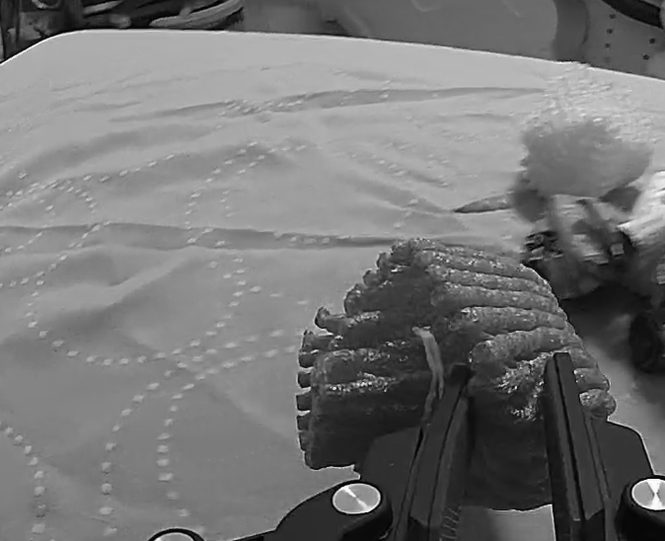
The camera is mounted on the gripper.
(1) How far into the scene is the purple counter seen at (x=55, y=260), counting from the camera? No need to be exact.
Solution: 11 inches
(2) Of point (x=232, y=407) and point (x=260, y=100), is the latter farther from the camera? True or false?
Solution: True
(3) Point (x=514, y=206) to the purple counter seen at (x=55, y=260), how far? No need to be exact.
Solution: 9 inches
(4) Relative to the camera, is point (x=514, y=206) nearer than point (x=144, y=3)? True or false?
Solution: True
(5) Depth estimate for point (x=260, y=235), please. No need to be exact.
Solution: 11 inches
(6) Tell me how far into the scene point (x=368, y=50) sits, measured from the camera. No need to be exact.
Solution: 18 inches
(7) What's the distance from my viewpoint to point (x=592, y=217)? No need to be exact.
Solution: 9 inches
